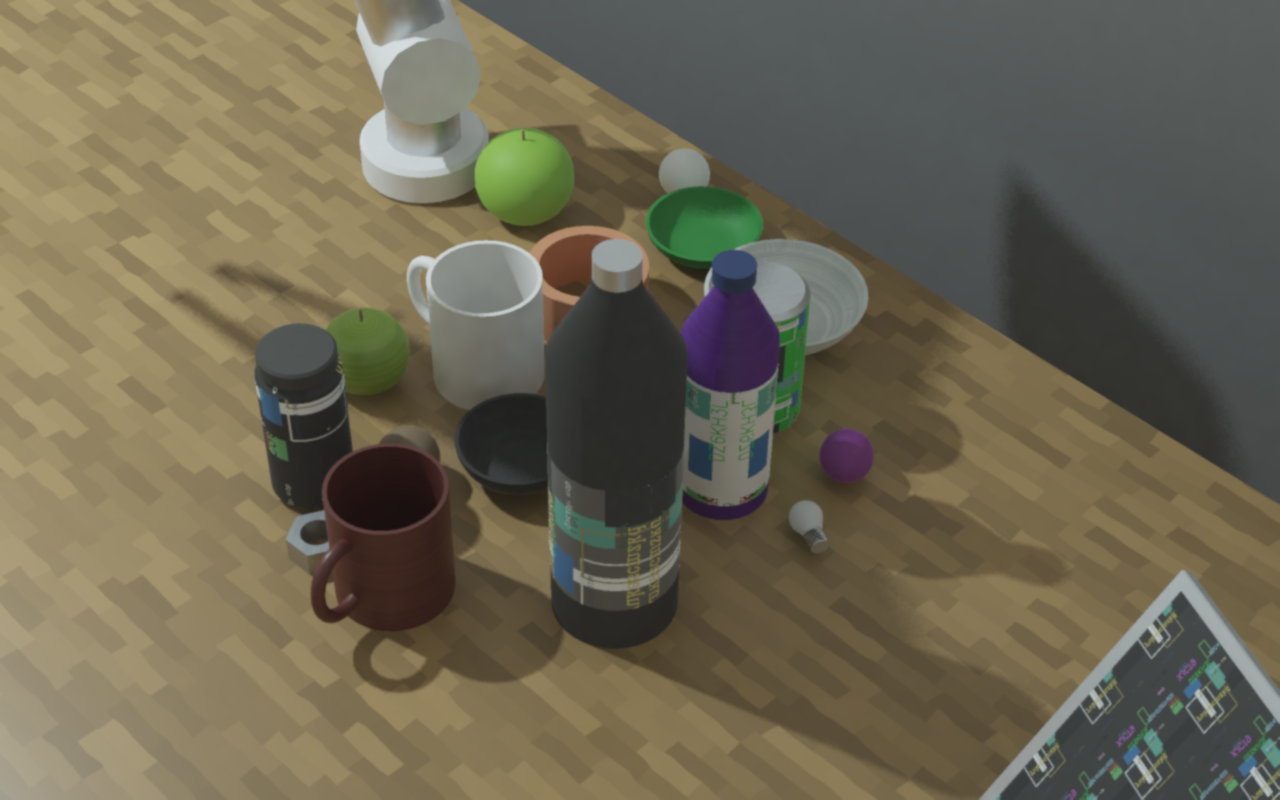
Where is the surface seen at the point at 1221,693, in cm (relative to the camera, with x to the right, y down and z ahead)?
(33.0, 16.7, 118.9)

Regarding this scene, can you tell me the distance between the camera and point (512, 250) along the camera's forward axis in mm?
1573

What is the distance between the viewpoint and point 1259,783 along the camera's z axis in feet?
3.80

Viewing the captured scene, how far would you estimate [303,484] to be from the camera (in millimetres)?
1484

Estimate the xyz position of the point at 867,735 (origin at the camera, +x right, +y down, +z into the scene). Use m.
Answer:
(0.149, 0.220, 1.371)

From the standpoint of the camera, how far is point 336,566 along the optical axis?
4.624ft

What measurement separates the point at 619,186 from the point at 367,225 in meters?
0.22

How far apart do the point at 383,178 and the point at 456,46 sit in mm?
144

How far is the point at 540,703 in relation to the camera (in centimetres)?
138.6

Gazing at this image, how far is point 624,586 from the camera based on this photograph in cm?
137.6

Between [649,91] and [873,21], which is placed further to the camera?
[649,91]

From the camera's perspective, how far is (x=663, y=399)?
4.171ft

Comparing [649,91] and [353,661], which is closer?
[353,661]

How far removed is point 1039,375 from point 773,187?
0.56m

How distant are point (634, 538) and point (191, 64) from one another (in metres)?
0.79

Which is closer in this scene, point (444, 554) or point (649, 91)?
point (444, 554)

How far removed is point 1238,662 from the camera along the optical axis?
118.4 cm
